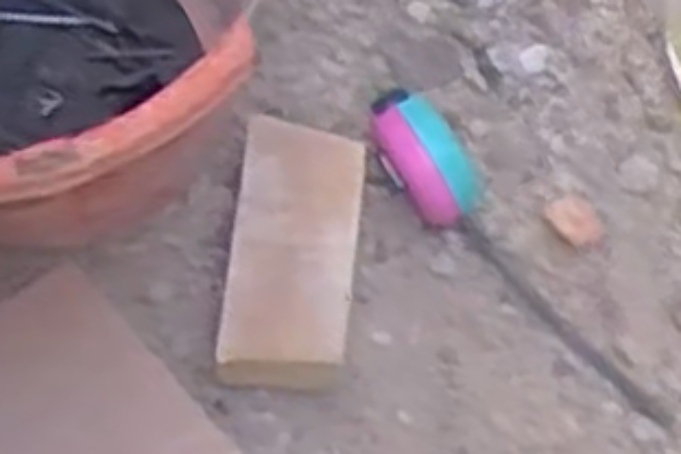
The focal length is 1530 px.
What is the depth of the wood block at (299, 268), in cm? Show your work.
Edges: (312, 128), (275, 387)
True size ≈ 12.8 cm
Size in pixels = √((312 − 275)² + (387 − 128)²) = 262 px
Distance from the camera = focal length × true size ÷ size in pixels = 1530 × 12.8 ÷ 262 = 74.7 cm
